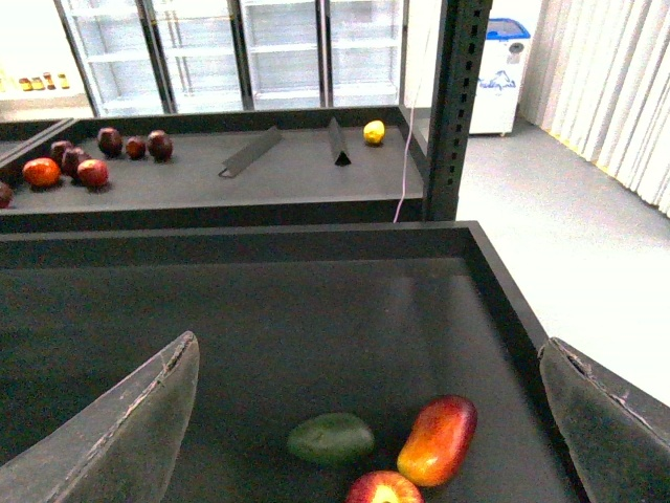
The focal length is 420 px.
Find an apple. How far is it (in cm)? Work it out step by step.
Pixel: (384, 486)
Edge pixels: (351, 486), (416, 486)
Size in the image = 416 - 351 = 65 px
True size ≈ 6.4 cm
Depth = focal length * true size / size in the image = 420 * 6.4 / 65 = 41.4 cm
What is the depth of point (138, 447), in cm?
7.4
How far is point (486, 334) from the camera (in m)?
0.667
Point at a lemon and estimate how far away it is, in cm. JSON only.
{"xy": [373, 133], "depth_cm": 134.2}
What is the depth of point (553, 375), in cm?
9.5
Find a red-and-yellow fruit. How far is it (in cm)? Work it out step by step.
Pixel: (40, 172)
Edge pixels: (41, 158), (41, 187)
Size in the image = 187 - 158 = 29 px
True size ≈ 7.8 cm
Depth = focal length * true size / size in the image = 420 * 7.8 / 29 = 113.0 cm
